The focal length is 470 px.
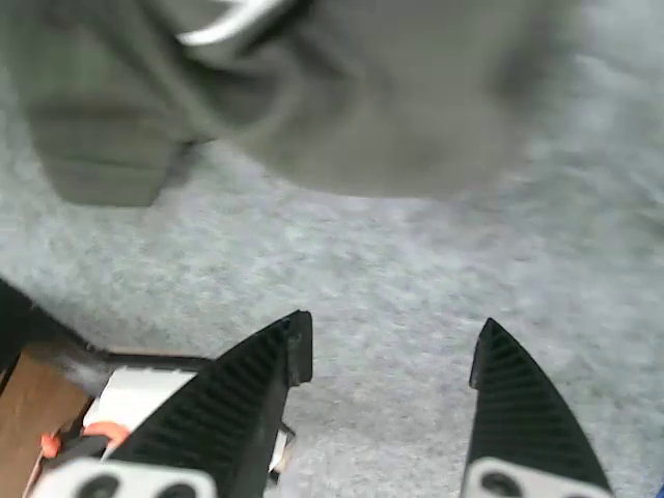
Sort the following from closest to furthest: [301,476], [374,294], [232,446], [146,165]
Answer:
[232,446], [146,165], [374,294], [301,476]

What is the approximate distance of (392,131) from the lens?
0.474 feet

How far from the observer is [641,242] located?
157 millimetres

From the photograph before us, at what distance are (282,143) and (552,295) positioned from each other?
0.374 feet

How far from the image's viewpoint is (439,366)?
0.211 m

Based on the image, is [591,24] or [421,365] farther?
[421,365]

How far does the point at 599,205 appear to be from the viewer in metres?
0.151

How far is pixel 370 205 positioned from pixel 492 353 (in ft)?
0.227

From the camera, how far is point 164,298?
0.208 m

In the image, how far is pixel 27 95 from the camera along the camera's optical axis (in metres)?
0.153

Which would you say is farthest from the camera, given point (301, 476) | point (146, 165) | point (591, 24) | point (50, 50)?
point (301, 476)

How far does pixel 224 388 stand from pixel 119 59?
10.6 centimetres

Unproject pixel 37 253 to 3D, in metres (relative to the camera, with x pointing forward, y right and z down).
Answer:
(0.200, -0.129, 0.002)

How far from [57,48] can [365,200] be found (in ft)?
0.348

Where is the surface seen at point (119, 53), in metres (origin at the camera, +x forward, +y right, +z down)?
(0.140, -0.066, -0.059)

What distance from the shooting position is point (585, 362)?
197 millimetres

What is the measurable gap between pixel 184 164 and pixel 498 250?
11.4 cm

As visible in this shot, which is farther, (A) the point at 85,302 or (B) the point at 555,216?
(A) the point at 85,302

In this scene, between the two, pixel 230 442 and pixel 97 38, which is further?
pixel 97 38

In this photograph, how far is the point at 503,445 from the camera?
8.2 centimetres

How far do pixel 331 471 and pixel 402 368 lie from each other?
0.113 m

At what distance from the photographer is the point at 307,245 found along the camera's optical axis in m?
0.177

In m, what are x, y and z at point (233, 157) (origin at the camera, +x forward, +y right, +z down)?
(0.157, -0.036, -0.031)
